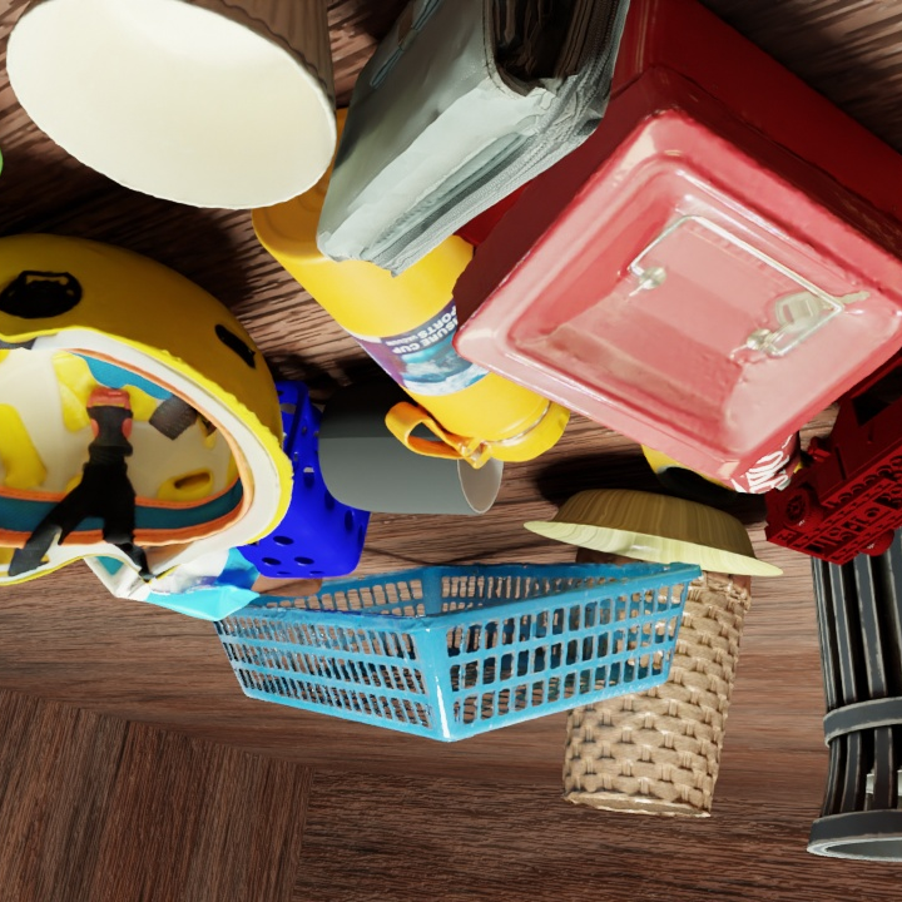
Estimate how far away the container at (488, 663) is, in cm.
90.2
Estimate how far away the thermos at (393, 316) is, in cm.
56.5
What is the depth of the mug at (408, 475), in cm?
72.9
